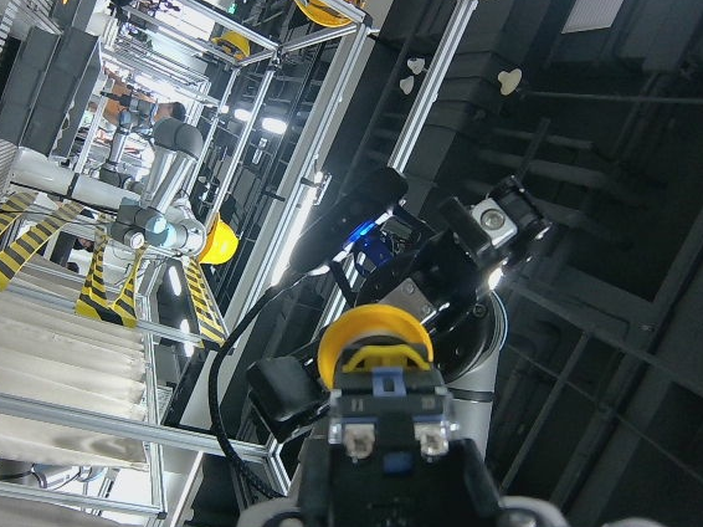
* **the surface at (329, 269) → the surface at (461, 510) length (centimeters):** 22
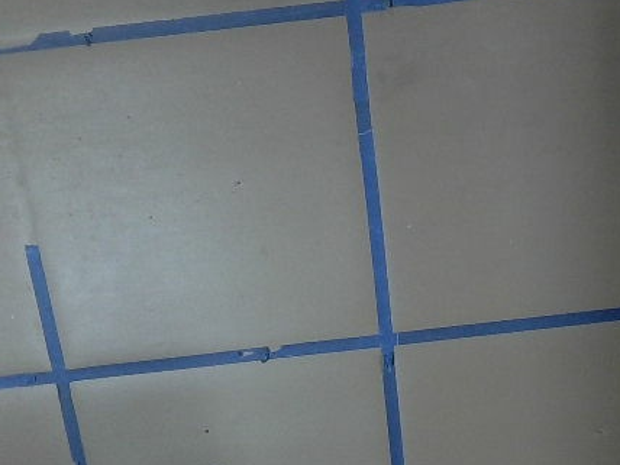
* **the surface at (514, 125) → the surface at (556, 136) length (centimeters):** 3
